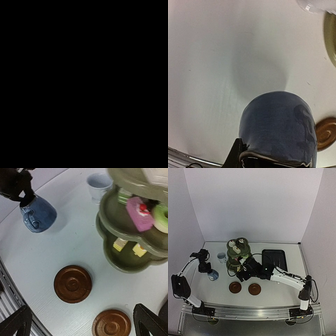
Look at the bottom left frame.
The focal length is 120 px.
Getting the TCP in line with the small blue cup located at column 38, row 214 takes 10.6 cm to the left and 5.0 cm up.
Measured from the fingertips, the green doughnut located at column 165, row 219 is 22.1 cm away.
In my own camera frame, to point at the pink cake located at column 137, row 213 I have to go up.
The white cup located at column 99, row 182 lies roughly 40.6 cm from the fingertips.
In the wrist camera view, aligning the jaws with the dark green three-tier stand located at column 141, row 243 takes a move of 11.3 cm to the right and 1.0 cm up.
